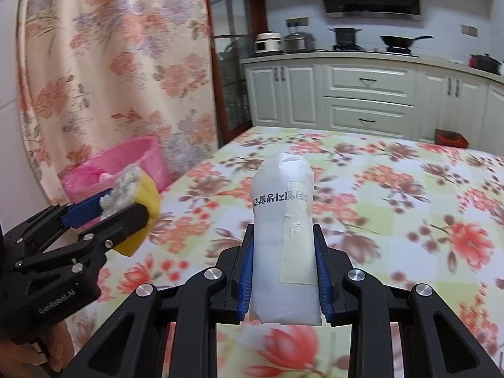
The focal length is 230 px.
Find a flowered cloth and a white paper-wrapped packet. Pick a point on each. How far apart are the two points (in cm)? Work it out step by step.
Flowered cloth: pixel (467, 223), depth ≈ 22.9 cm
White paper-wrapped packet: pixel (284, 296), depth ≈ 8.2 cm
Difference in the image plane ≈ 25.8 cm
Depth difference = 22.9 - 8.2 = 14.7 cm
Total distance = sqrt(difference in the image plane^2 + depth difference^2) = sqrt(25.8^2 + 14.7^2) = 29.7 cm
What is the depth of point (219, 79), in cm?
188.4
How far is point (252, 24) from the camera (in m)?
2.030
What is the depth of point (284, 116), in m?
2.015
